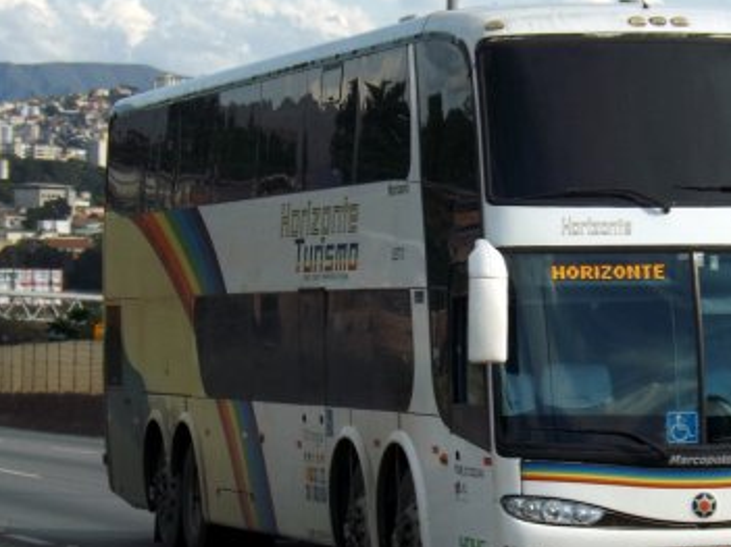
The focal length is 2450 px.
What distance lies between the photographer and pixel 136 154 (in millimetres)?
23706

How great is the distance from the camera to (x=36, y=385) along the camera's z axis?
7040cm

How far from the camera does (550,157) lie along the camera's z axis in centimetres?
1511

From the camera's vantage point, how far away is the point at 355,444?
1752 centimetres

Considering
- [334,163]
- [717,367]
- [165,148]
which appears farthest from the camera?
[165,148]

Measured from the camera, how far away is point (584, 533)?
14667 mm

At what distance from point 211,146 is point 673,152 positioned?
6.95m

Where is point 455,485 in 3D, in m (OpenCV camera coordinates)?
(0.57, 1.35, 15.53)

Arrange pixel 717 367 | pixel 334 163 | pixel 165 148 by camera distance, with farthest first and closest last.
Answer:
pixel 165 148
pixel 334 163
pixel 717 367

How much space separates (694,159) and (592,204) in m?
0.76

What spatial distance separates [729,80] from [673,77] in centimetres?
37

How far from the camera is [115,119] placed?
966 inches

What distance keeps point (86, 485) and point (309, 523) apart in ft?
53.8

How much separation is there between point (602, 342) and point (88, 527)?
41.2 ft

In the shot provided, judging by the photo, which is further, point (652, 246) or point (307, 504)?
point (307, 504)

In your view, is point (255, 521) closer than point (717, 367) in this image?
No

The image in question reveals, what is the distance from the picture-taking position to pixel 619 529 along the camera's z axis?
48.2ft

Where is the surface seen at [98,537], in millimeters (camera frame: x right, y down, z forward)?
(-2676, 2658, 24759)

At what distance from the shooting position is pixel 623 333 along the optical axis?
48.9 ft

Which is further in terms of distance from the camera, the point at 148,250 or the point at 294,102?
the point at 148,250

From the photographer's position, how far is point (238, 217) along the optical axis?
2032cm

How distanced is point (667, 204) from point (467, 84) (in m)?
1.49

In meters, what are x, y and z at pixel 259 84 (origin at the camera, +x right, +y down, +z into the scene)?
(-0.87, -1.55, 20.18)
